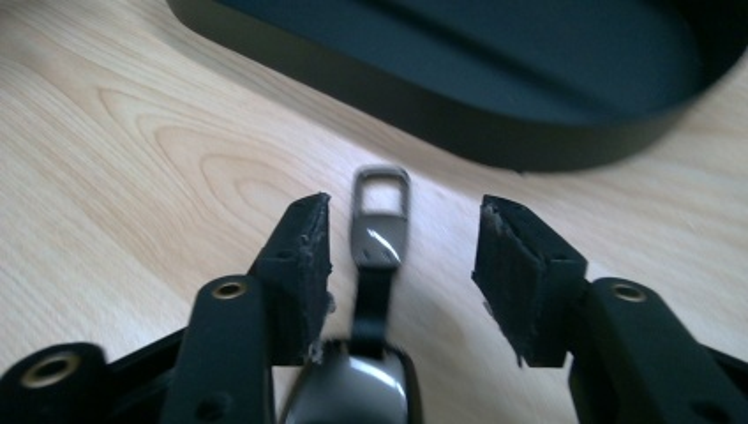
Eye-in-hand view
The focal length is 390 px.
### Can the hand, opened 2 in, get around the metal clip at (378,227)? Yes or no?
yes

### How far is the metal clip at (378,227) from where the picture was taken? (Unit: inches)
5.4 in

